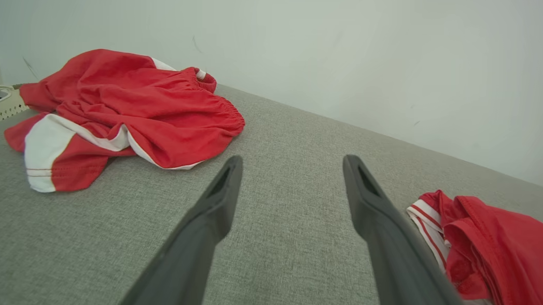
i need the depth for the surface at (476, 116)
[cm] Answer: 56.3 cm
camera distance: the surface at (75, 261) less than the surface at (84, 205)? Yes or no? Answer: yes
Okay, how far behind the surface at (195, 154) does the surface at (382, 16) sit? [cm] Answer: 25.5 cm
